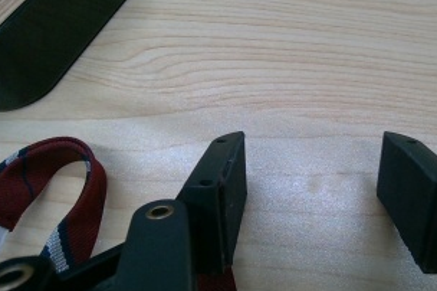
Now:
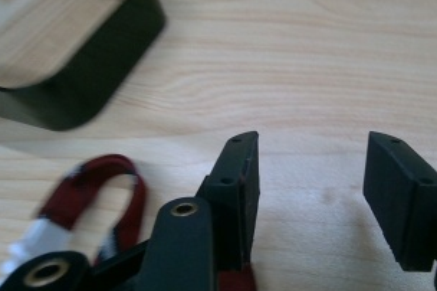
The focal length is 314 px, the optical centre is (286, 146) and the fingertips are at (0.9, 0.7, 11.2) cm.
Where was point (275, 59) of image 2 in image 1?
[253, 34]
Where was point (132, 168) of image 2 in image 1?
[89, 154]
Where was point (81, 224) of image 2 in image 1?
[24, 219]
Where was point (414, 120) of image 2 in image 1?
[405, 101]
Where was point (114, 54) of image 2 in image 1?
[66, 22]
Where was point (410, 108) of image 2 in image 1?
[400, 89]
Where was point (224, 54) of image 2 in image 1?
[196, 26]
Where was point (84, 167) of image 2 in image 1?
[29, 154]
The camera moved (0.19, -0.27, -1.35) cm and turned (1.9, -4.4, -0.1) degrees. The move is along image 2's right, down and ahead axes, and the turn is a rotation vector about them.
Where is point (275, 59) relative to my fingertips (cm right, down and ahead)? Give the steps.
Match in image 1: (253, 34)
Lens distortion: small
With the camera's turn undone = (253, 34) rotated by (-1.9, 4.4, 0.1) degrees = (278, 46)
Disparity in y = 46 - 59 = -13 px
Pixels from centre = 46 - 146 = -100 px
Depth = (focal length * move down - pixels from centre * move ahead) / disparity = (314 * (-0.27) - (-100) * (-1.35)) / (-13) = (-84.78 - 135) / (-13) = -219.78 / (-13) = 16.9 cm
Right of the camera = (x - centre x) * depth / focal length = (275 - 286) * 16.9 / 314 = -0.6 cm
Down from the camera = (y - centre y) * depth / focal length = (59 - 146) * 16.9 / 314 = -4.7 cm
Offset = (right, down, depth) - fingertips = (-0.6, -4.7, 16.9) - (0.9, 0.7, 11.2) = (-1.5, -5.4, 5.7) cm
Between the fingers? no
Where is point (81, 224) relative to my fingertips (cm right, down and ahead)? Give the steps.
Match in image 1: (24, 219)
Lens distortion: small
With the camera's turn undone = (24, 219) rotated by (-1.9, 4.4, 0.1) degrees = (61, 225)
Disparity in x = 61 - 81 = -20 px
Pixels from centre = 61 - 286 = -225 px
Depth = (focal length * move right - pixels from centre * move ahead) / disparity = (314 * 0.19 - (-225) * (-1.35)) / (-20) = (59.66 - 303.75) / (-20) = -244.09 / (-20) = 12.2 cm
Right of the camera = (x - centre x) * depth / focal length = (81 - 286) * 12.2 / 314 = -8.0 cm
Down from the camera = (y - centre y) * depth / focal length = (224 - 146) * 12.2 / 314 = 3.0 cm
Offset = (right, down, depth) - fingertips = (-8.0, 3.0, 12.2) - (0.9, 0.7, 11.2) = (-8.9, 2.3, 1.0) cm
Between the fingers? no
